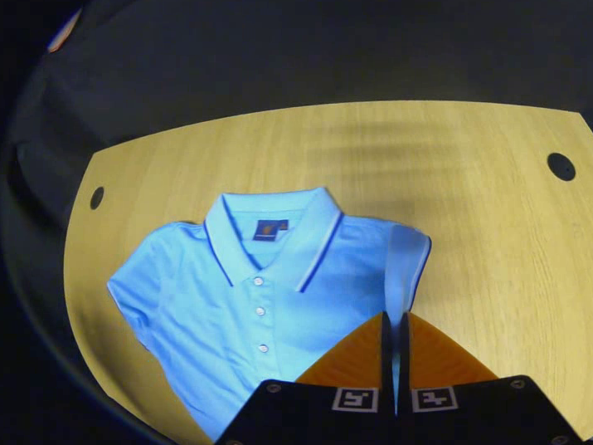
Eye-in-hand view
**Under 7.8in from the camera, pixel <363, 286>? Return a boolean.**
False

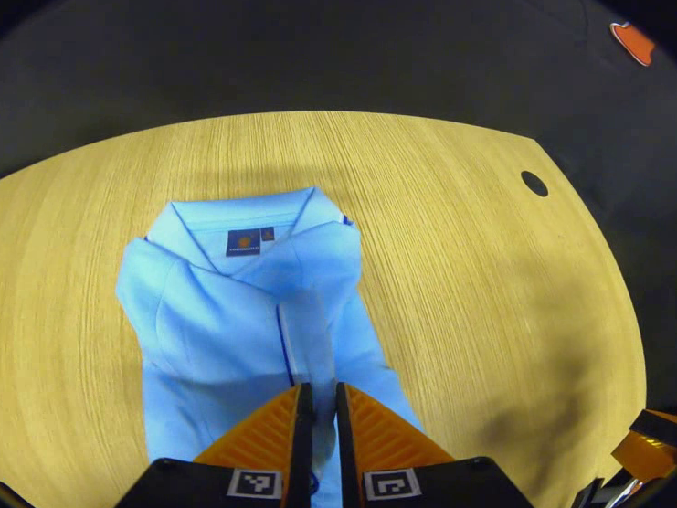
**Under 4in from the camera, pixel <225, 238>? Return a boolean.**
False

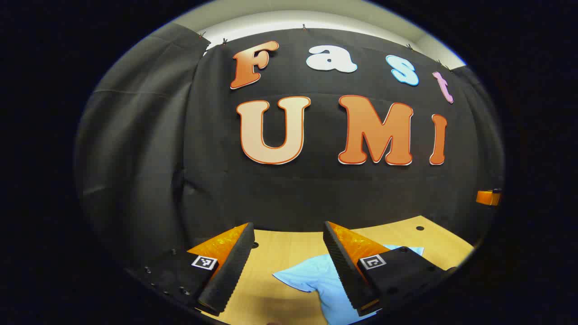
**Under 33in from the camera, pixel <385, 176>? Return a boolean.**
True

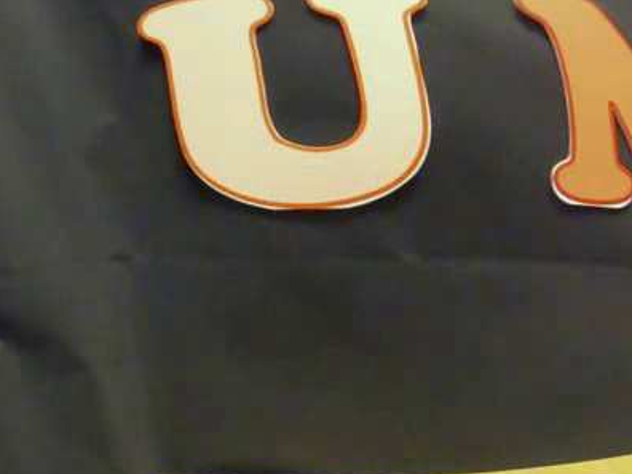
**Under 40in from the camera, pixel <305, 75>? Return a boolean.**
True

